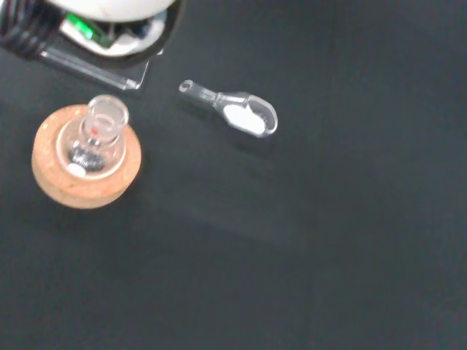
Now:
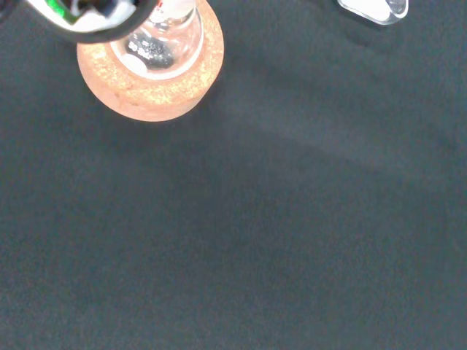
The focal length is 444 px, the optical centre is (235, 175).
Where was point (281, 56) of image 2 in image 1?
[186, 160]
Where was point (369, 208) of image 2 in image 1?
[254, 269]
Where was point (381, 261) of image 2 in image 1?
[264, 310]
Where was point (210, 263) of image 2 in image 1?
[129, 315]
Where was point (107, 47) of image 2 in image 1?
[55, 158]
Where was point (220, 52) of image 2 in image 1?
[138, 160]
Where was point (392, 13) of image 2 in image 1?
[266, 129]
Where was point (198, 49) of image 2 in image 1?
[122, 159]
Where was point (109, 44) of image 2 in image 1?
[56, 157]
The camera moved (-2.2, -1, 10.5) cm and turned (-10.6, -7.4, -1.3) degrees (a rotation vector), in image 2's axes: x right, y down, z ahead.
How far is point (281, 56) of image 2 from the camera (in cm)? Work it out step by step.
Same point in image 1: (186, 160)
Lens distortion: small
Corrected for the turn = (186, 160) rotated by (10.6, 7.4, 1.3) degrees = (245, 76)
Disparity in x = 245 − 281 = -36 px
Pixels from centre = 245 − 235 = 10 px
Depth = (focal length × move right − pixels from centre × move ahead) / disparity = (444 × (-2.2) − 10 × 10.5) / (-36) = (-976.8 − 105) / (-36) = -1081.8 / (-36) = 30.0 cm
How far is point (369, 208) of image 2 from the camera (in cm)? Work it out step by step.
Same point in image 1: (254, 269)
Lens distortion: small
Corrected for the turn = (254, 269) rotated by (10.6, 7.4, 1.3) degrees = (310, 187)
Disparity in x = 310 − 369 = -59 px
Pixels from centre = 310 − 235 = 75 px
Depth = (focal length × move right − pixels from centre × move ahead) / disparity = (444 × (-2.2) − 75 × 10.5) / (-59) = (-976.8 − 787.5) / (-59) = -1764.3 / (-59) = 29.9 cm
